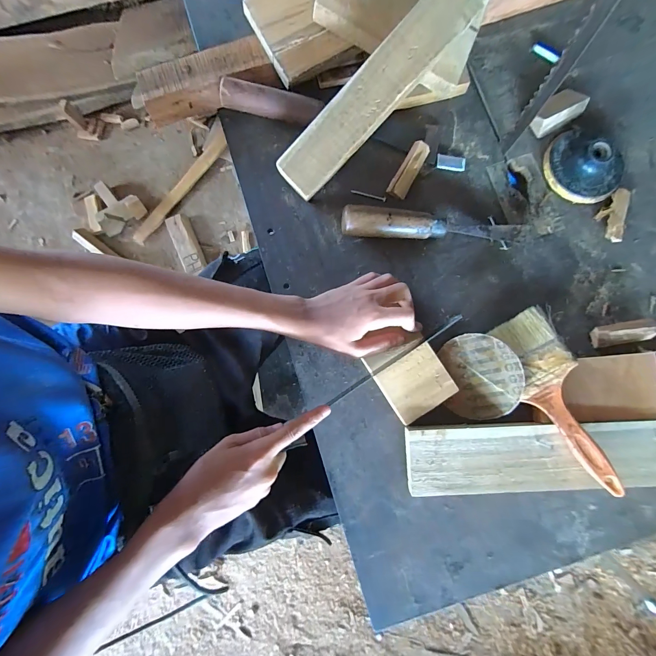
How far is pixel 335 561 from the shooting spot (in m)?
1.05

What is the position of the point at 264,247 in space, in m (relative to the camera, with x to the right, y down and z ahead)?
(-0.076, -0.097, 0.387)

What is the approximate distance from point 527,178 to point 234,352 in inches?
16.59

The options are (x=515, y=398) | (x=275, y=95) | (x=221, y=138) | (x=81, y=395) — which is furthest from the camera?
(x=221, y=138)

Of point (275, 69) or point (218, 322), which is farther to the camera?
point (275, 69)

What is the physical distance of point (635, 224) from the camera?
1.262 feet

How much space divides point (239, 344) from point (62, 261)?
7.74 inches

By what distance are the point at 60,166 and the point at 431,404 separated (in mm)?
1581

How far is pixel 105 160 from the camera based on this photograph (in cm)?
120.5

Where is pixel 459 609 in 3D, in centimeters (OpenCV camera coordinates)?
(43.5, 93.4, 106.1)

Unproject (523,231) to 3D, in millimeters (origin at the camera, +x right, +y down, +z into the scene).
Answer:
(230, -113, 377)

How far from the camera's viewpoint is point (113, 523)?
0.964 feet

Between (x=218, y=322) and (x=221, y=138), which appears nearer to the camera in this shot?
(x=218, y=322)

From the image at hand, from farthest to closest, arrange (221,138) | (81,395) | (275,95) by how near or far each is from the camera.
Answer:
(221,138)
(275,95)
(81,395)

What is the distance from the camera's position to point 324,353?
14.44 inches

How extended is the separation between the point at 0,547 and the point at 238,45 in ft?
1.68

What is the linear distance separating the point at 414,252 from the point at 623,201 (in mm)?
256

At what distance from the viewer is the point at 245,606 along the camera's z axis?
1.02 meters

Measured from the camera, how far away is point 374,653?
102.2 centimetres

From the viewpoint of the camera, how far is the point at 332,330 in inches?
12.77

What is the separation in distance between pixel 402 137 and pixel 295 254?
0.20m

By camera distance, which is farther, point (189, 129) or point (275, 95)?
point (189, 129)

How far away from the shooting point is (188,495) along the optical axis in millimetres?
264
